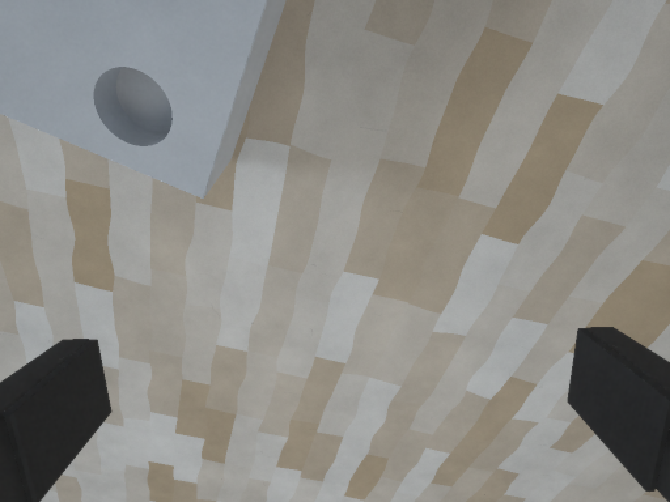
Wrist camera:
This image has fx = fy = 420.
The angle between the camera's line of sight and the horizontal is 56°.
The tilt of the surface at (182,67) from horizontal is 0°.
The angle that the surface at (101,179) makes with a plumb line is 90°.
